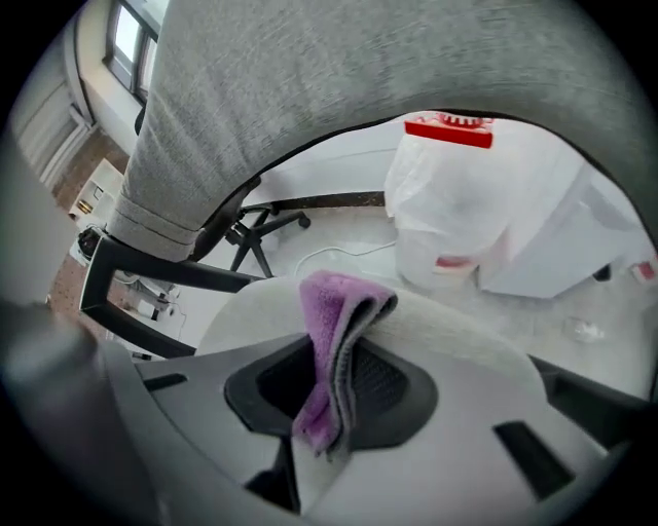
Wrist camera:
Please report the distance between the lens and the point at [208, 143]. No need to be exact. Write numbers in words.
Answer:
ten centimetres
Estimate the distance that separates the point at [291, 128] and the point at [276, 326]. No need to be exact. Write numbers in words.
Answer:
eighteen centimetres
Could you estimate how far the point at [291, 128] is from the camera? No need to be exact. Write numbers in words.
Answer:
ten centimetres
